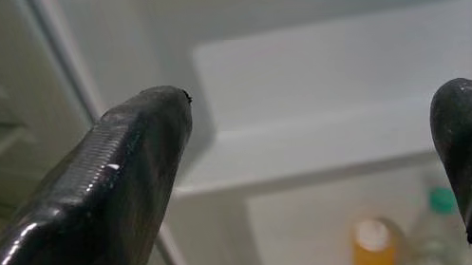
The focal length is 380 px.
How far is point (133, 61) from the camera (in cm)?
33.0
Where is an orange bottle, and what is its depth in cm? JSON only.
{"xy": [373, 239], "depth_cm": 49.3}
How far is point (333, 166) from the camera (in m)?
0.382
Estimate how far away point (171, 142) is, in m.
0.089
